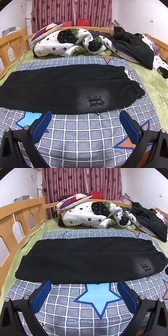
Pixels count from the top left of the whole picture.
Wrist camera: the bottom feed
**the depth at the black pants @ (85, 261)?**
35.0 cm, roughly.

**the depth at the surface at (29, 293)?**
23.9 cm, roughly.

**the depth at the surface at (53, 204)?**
85.9 cm, roughly.

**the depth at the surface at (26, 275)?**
30.1 cm, roughly.

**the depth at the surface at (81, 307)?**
21.4 cm, roughly.

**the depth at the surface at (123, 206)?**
92.1 cm, roughly.

